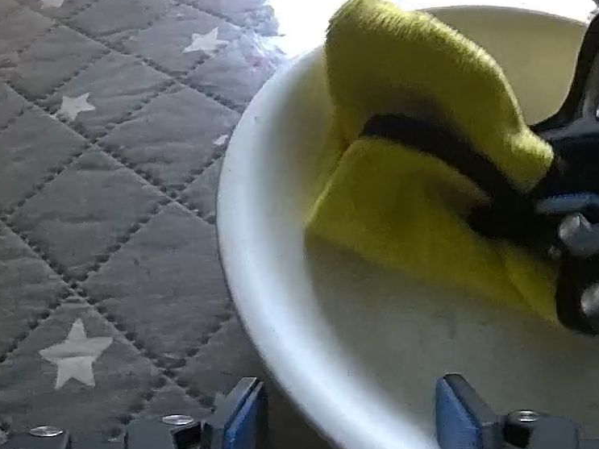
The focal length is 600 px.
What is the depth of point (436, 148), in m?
0.19
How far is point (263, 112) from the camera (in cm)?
20.5
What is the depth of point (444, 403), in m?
0.14
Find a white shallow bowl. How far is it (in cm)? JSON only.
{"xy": [355, 338], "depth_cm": 18.4}
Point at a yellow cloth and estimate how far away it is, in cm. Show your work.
Pixel: (395, 204)
Edges: (409, 273), (483, 50)
Size in pixels = √((483 − 409)² + (273 − 50)²) = 235 px
Actual size ≈ 7.9 cm
Depth = focal length × actual size ÷ size in pixels = 600 × 7.9 ÷ 235 = 20.2 cm
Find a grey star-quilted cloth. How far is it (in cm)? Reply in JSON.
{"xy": [28, 269], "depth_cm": 21.2}
